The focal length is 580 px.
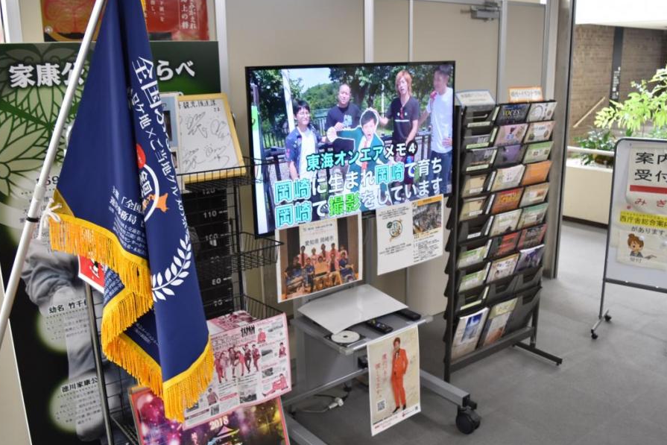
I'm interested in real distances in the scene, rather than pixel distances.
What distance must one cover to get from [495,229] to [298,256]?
1.21 m

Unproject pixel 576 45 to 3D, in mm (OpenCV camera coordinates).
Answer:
(3825, -2796, 9184)

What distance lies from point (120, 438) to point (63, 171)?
1.16 m

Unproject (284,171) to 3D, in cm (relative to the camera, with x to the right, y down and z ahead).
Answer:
(-20, -21, 240)

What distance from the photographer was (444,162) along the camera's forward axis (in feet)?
9.64

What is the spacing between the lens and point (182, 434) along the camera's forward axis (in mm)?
2017

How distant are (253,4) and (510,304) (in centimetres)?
212

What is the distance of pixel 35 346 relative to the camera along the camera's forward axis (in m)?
2.07

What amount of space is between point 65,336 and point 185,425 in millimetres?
565

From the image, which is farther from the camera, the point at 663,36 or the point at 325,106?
the point at 663,36

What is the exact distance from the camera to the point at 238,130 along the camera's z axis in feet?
8.82

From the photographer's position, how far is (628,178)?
12.3 feet

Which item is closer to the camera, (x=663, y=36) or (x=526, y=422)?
(x=526, y=422)

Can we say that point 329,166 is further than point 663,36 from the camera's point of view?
No

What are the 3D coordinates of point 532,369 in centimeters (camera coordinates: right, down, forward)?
(115, 84, 338)

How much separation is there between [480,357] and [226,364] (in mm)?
1688

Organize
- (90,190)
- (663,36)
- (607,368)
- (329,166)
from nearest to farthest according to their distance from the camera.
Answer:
(90,190)
(329,166)
(607,368)
(663,36)

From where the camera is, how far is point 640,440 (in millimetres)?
2736

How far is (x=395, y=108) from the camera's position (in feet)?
8.87

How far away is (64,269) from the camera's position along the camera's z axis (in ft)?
6.80

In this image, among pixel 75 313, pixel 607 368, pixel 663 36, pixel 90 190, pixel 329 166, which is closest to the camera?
pixel 90 190

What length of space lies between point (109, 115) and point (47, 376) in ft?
3.76

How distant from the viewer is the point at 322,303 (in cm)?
273
